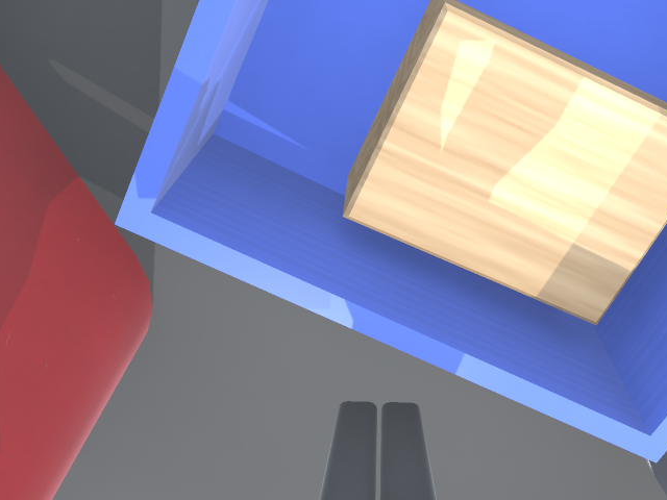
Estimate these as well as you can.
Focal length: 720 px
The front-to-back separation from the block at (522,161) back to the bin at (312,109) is 1.1 inches.
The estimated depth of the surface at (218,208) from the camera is 5.4 inches.
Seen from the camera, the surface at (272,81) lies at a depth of 6.5 inches.
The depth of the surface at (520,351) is 5.7 inches.
